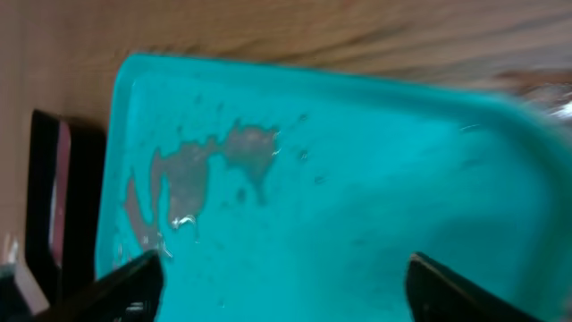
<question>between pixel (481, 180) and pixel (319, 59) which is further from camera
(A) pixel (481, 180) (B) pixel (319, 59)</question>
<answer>B</answer>
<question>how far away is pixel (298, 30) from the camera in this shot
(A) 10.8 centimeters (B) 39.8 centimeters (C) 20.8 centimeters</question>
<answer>C</answer>
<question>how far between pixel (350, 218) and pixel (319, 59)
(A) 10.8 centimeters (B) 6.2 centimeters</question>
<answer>A</answer>
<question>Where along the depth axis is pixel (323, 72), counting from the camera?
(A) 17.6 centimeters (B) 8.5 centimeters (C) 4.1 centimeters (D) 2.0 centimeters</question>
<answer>A</answer>
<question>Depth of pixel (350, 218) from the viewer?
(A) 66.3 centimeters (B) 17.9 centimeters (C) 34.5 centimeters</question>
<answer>B</answer>
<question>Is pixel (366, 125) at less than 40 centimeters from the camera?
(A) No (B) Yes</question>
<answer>B</answer>
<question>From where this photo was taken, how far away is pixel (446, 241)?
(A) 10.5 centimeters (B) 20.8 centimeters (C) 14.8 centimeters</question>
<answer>C</answer>
